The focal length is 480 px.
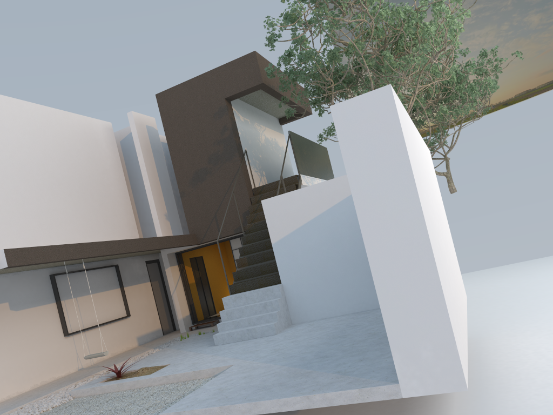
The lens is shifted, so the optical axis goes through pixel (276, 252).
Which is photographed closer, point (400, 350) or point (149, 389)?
point (400, 350)

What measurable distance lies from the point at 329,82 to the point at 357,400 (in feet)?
22.2

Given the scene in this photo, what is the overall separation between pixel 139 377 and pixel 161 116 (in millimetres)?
6924

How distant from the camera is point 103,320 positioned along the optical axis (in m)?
10.7

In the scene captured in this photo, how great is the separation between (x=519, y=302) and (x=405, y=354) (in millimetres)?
6560

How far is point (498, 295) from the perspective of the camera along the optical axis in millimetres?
10422

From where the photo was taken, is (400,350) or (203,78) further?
(203,78)

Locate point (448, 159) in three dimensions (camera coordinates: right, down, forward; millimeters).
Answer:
(5591, -3019, 15498)

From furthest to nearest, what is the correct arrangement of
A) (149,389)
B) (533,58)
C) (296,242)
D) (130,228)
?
(533,58)
(130,228)
(296,242)
(149,389)

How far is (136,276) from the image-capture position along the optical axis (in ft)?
39.8

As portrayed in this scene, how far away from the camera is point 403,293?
3661 mm

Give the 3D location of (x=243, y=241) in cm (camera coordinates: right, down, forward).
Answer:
(-68, -22, 989)

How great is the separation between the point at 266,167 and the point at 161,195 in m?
2.85

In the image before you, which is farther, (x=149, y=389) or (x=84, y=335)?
(x=84, y=335)

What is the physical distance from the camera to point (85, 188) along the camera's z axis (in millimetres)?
11180

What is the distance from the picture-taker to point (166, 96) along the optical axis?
11.4 m

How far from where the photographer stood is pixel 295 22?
6972 millimetres

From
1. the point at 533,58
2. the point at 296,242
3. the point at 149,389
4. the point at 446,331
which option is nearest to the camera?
the point at 446,331

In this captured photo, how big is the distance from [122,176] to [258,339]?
7065 mm

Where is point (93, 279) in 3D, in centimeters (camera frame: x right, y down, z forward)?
(-411, 61, 1073)

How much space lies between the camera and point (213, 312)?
13.5 meters

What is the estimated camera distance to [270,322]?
7864 mm

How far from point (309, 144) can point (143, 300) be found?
582 centimetres
